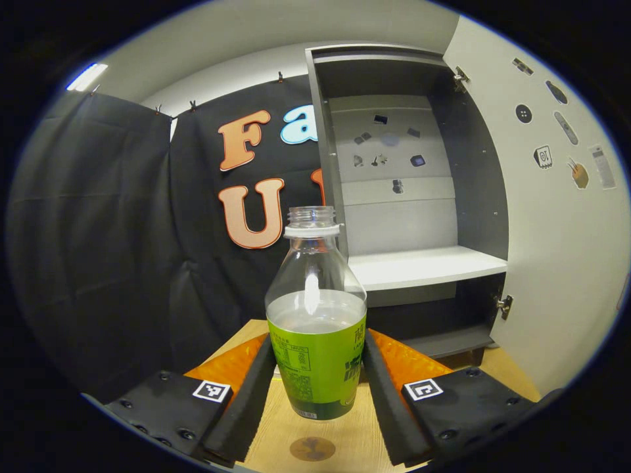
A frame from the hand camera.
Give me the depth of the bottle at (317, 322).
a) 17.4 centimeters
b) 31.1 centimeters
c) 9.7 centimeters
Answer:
c)
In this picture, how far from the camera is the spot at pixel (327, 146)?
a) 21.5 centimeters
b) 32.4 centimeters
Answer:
b)
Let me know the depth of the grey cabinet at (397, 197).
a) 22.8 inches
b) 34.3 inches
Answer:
a)
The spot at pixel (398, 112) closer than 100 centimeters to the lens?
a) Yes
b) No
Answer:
a)
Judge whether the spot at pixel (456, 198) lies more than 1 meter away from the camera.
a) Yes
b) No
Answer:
b)
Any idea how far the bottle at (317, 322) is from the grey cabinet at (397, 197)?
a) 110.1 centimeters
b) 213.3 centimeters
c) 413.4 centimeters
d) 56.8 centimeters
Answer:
d)
